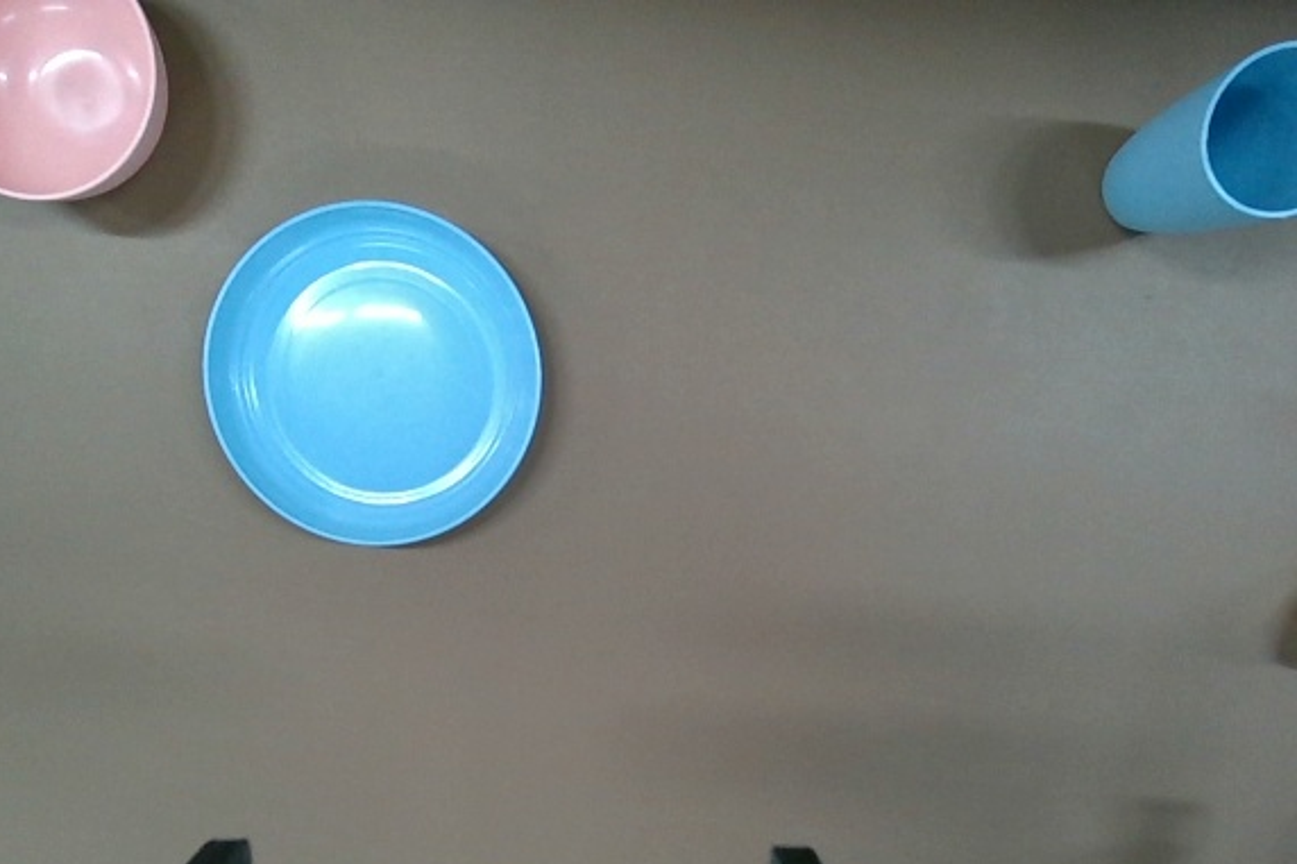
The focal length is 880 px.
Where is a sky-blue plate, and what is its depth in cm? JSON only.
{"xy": [373, 357], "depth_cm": 52.8}
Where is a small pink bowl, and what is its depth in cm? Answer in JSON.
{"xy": [39, 96], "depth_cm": 49.7}
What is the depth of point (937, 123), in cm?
50.7
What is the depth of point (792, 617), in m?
0.56
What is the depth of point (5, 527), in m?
0.55
